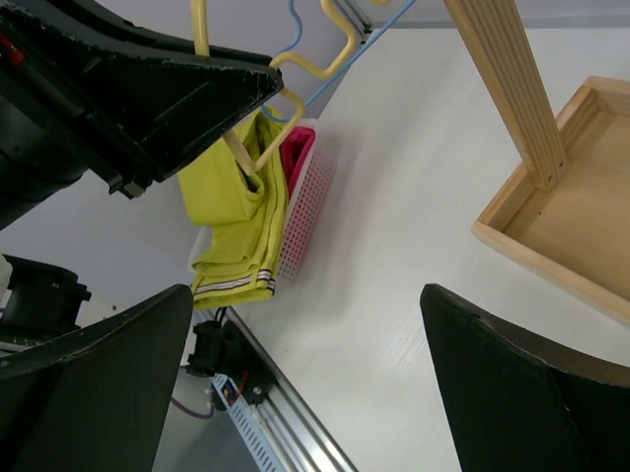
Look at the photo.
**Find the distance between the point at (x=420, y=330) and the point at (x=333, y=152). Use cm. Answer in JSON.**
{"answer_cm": 42.6}

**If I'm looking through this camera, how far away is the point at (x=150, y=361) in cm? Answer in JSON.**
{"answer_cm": 11.1}

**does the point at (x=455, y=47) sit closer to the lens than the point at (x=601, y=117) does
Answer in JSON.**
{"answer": false}

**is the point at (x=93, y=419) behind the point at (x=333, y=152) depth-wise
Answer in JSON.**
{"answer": false}

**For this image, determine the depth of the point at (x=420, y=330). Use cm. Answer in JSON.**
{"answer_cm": 54.3}

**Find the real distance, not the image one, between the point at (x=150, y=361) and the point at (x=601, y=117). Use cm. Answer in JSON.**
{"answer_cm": 58.7}

